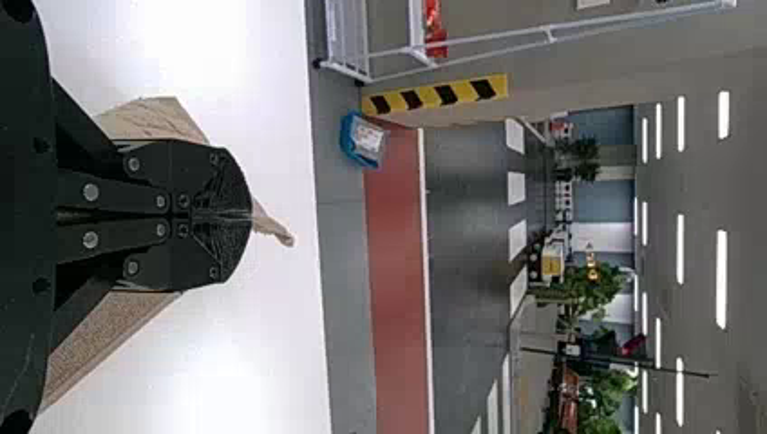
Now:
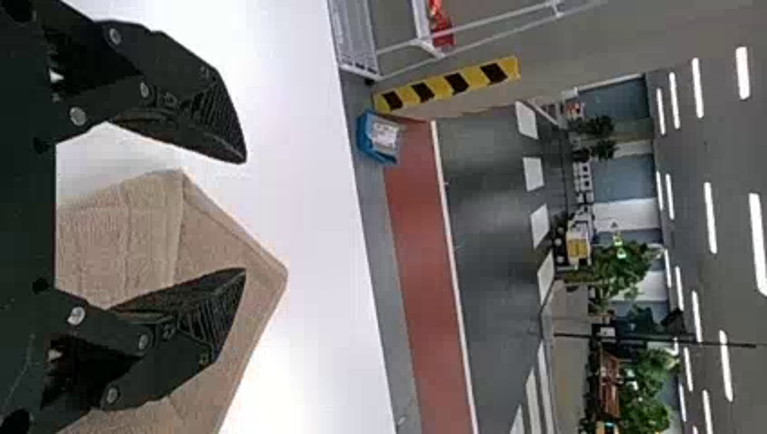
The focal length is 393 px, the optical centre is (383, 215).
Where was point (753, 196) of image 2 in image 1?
[721, 232]
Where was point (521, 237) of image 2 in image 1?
[498, 250]
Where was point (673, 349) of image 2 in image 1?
[633, 372]
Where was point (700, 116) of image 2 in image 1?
[681, 149]
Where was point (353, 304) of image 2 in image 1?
[299, 328]
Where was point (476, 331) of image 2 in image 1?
[443, 341]
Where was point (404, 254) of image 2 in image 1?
[377, 259]
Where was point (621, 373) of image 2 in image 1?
[581, 390]
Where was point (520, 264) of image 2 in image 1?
[493, 277]
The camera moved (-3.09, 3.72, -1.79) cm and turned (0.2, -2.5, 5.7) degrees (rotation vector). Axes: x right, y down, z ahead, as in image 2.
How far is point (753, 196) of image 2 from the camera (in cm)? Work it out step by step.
In image 1: (721, 232)
Lens distortion: small
Corrected for the turn = (721, 232) rotated by (-0.2, 2.5, -5.7) degrees = (752, 198)
Shift in y = 198 - 196 = 2 px, too small to triangulate
Estimated depth ≈ 473.3 cm
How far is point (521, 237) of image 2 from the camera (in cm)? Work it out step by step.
In image 1: (498, 250)
Lens distortion: small
Corrected for the turn = (498, 250) rotated by (-0.2, 2.5, -5.7) degrees = (520, 239)
Shift in y = 239 - 237 = 2 px, too small to triangulate
Estimated depth ≈ 564.0 cm
